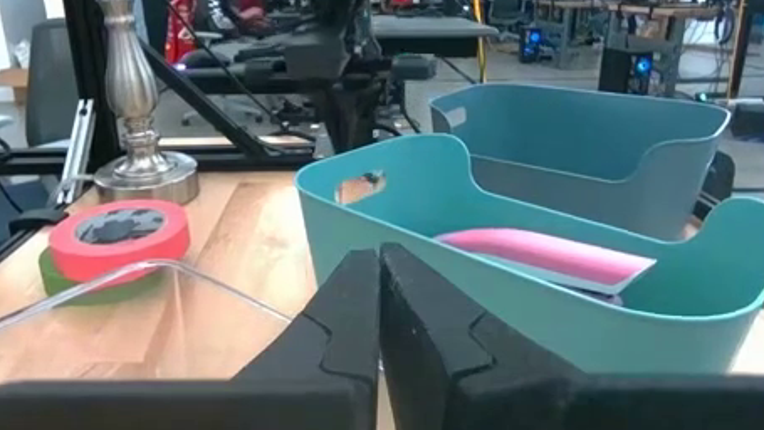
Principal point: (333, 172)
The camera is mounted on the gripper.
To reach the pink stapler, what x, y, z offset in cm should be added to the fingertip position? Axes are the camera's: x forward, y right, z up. (23.8, 15.5, -4.2)
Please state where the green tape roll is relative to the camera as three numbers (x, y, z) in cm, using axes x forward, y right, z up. (45.9, -17.9, -10.3)
